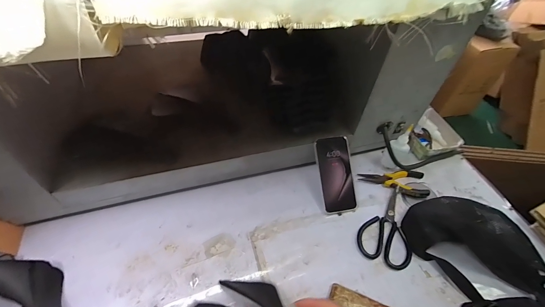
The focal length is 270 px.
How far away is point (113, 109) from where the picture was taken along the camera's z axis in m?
0.609

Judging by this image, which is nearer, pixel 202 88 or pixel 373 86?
pixel 373 86

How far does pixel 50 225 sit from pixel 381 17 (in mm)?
672

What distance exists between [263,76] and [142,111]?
0.923 feet

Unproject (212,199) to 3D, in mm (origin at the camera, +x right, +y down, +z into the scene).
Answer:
(-131, 100, 587)

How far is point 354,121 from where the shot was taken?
0.591m

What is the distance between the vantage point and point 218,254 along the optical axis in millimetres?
515

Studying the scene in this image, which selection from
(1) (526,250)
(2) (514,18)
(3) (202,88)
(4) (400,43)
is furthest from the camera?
(2) (514,18)

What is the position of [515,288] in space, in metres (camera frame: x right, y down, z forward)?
(0.444, 0.245, 0.493)

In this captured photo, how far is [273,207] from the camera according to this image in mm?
582

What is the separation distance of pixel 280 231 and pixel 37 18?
0.475m

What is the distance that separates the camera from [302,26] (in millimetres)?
311

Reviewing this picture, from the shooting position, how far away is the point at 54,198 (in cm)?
48.5

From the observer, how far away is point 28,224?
522mm

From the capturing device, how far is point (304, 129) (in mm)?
583

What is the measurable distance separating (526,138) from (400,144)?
1.921 metres

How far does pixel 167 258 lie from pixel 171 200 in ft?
0.409

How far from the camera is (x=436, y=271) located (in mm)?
506

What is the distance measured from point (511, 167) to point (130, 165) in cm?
132.4

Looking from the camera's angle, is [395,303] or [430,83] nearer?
[395,303]

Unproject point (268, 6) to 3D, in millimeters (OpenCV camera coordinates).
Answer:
(-5, -160, 295)

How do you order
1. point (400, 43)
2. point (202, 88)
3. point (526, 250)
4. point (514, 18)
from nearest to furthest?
point (400, 43), point (526, 250), point (202, 88), point (514, 18)

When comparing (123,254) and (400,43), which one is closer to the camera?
(400,43)
